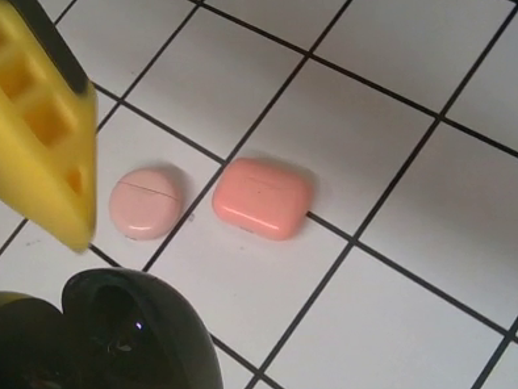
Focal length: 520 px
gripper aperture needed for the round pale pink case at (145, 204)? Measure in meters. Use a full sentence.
The physical width of the round pale pink case at (145, 204) comes out to 0.048m.
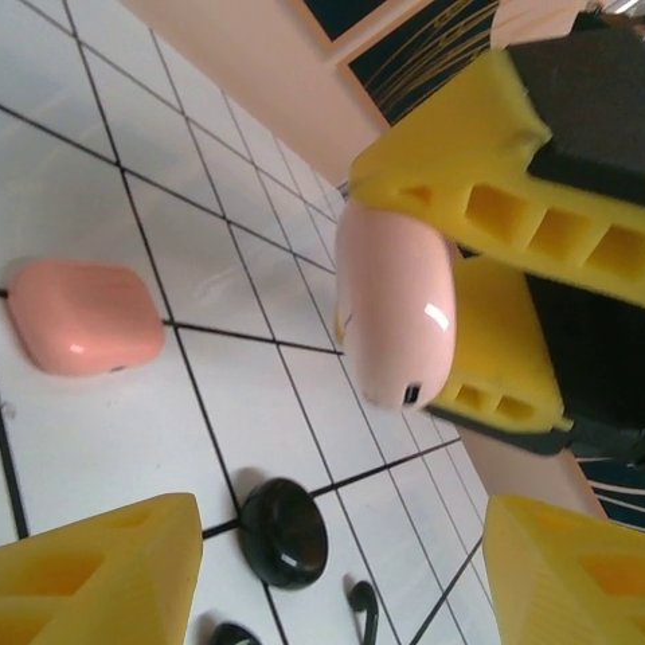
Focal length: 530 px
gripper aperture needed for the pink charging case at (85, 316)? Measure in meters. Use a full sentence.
The physical width of the pink charging case at (85, 316) comes out to 0.057m.
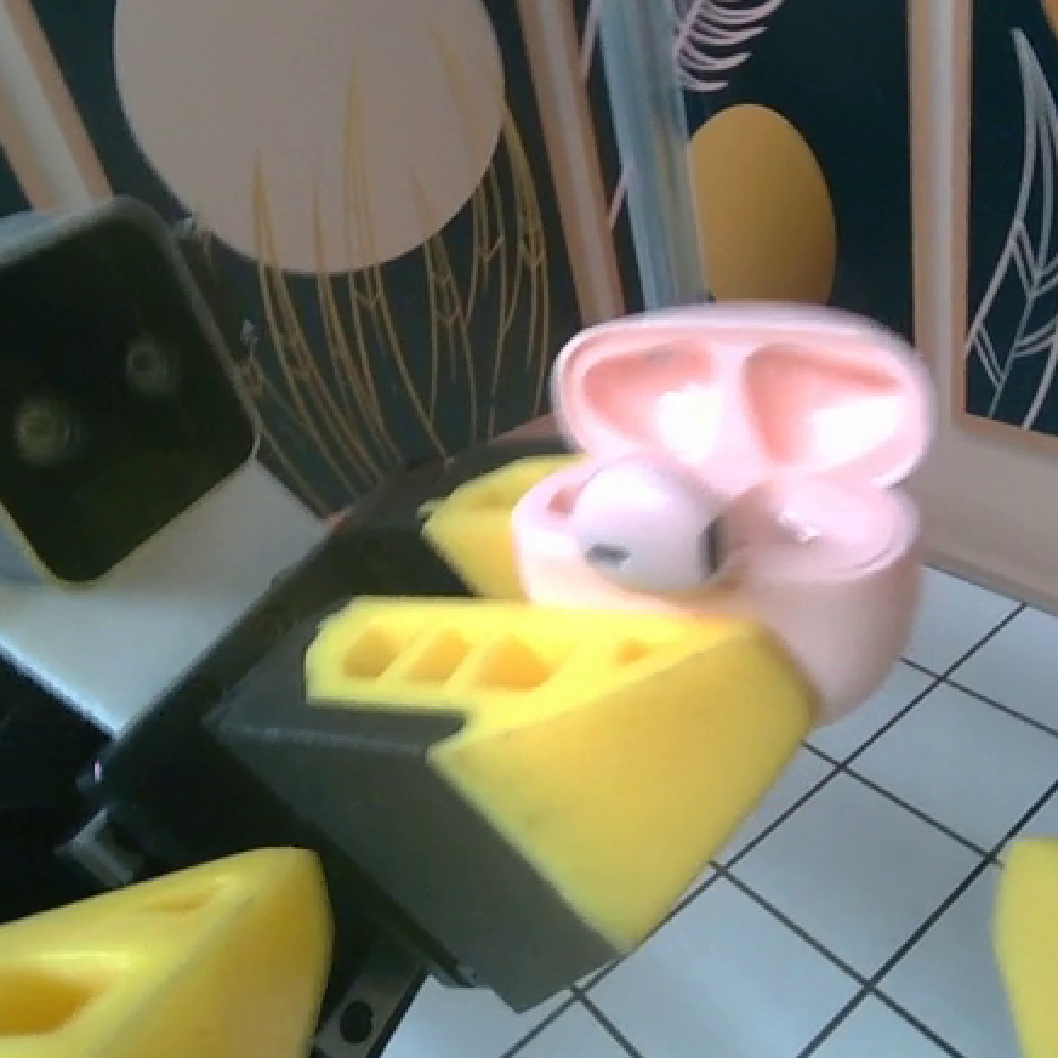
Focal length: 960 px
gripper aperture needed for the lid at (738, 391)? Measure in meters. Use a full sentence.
The physical width of the lid at (738, 391) comes out to 0.022m.
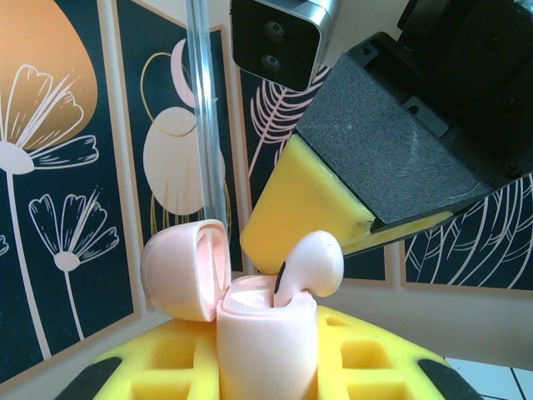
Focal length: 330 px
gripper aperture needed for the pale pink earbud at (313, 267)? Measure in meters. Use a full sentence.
The physical width of the pale pink earbud at (313, 267) comes out to 0.015m.
